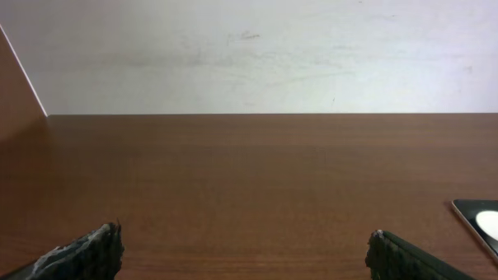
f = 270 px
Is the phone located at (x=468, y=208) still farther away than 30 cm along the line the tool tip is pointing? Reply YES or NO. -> NO
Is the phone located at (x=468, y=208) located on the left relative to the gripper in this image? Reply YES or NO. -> NO
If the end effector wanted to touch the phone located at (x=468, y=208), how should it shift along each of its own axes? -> 27.7 cm right / 14.4 cm down / 19.8 cm forward
